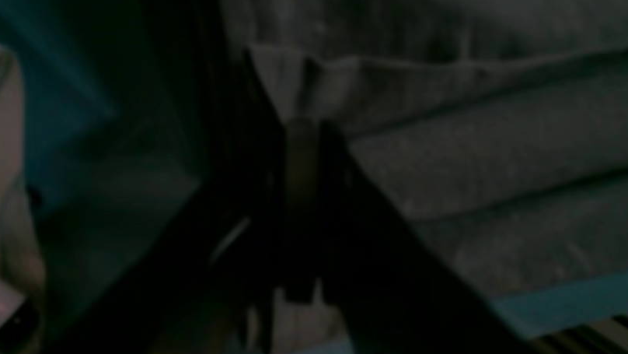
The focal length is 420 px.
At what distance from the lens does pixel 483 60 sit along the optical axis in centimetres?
13.9

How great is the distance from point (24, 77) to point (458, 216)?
5.74 inches

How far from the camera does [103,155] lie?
0.13 meters

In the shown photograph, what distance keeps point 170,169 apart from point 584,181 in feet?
0.49

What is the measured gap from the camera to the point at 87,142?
0.13 m

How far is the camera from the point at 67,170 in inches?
4.97

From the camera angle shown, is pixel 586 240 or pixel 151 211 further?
pixel 586 240

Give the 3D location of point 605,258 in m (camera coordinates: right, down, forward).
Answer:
(0.113, 0.032, 0.166)

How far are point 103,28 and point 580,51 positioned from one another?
0.15 metres

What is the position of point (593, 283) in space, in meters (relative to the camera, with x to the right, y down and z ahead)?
(0.110, 0.042, 0.168)

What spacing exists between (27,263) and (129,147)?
1.88 inches

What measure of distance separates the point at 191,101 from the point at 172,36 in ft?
0.06

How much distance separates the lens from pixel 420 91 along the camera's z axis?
137 millimetres

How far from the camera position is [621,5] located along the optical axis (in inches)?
5.77

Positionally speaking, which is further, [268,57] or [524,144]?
[524,144]

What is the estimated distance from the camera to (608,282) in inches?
6.68

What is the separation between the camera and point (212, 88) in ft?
0.41

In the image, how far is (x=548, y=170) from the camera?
154 mm

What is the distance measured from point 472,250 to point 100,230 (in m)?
0.13

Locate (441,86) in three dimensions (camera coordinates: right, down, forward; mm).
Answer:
(41, -29, 138)
